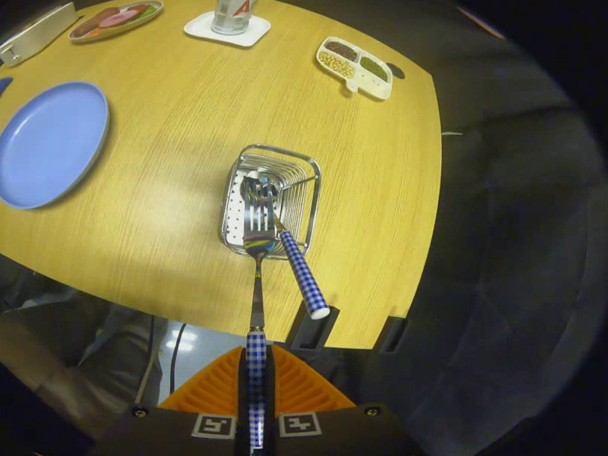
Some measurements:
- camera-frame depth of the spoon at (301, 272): 0.17 m.
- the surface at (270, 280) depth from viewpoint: 0.30 m.
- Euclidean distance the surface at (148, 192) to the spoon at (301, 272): 0.21 m.
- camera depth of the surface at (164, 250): 0.25 m.
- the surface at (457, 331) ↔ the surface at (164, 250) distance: 0.68 m.
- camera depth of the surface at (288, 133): 0.32 m.
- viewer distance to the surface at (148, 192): 0.25 m.
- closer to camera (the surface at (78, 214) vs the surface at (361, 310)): The surface at (78, 214).
